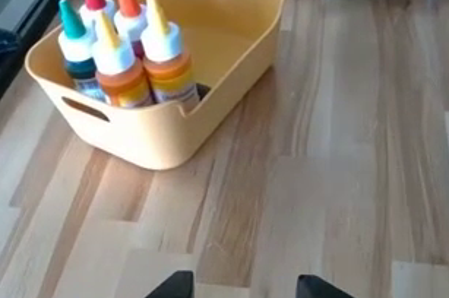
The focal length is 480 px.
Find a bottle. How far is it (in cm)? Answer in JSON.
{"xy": [167, 63], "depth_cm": 33.2}
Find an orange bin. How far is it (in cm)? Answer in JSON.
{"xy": [225, 15], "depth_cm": 46.1}
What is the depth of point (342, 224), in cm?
32.9
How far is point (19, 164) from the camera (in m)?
0.412
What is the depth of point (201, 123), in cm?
36.2
